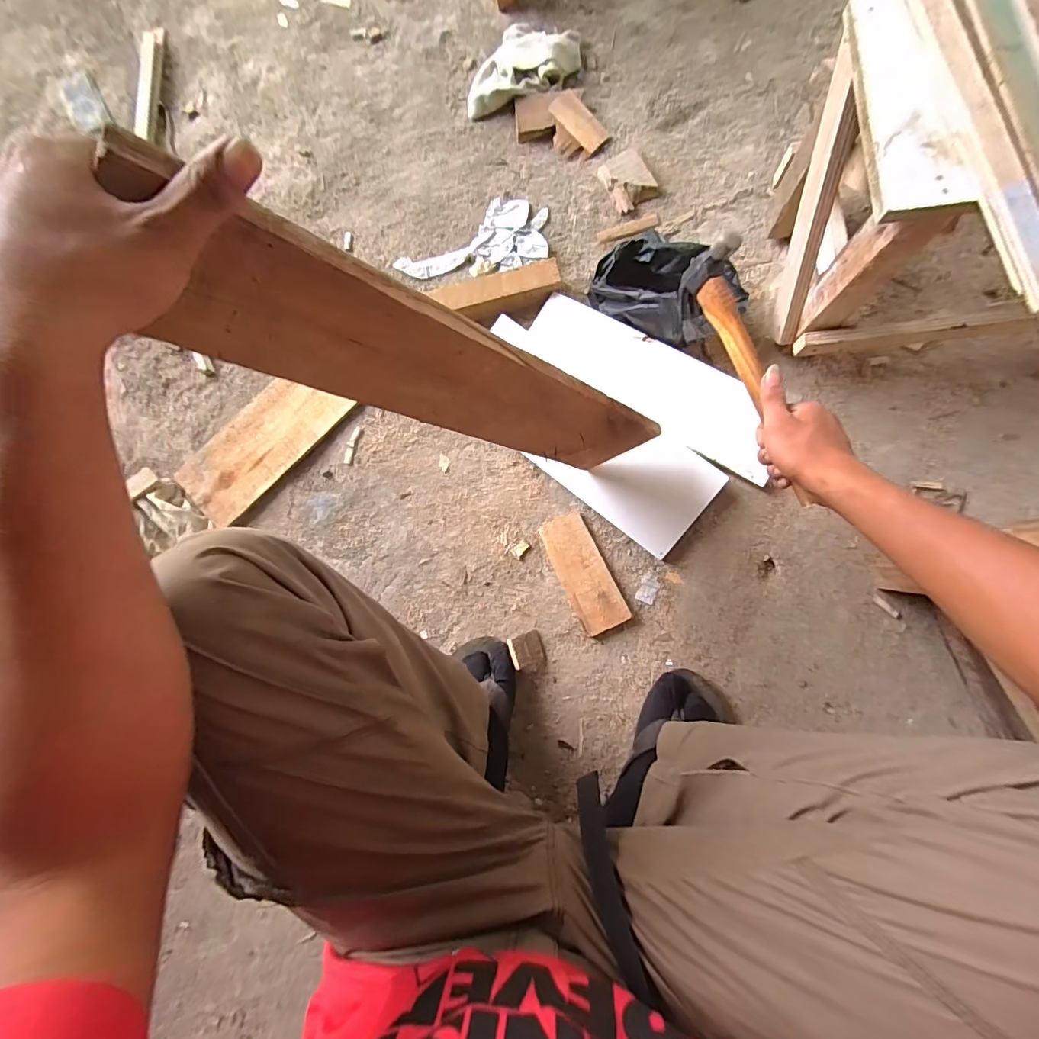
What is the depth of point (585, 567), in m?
0.634
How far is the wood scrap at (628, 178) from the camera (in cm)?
71.2
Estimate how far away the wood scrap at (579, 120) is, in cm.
72.7
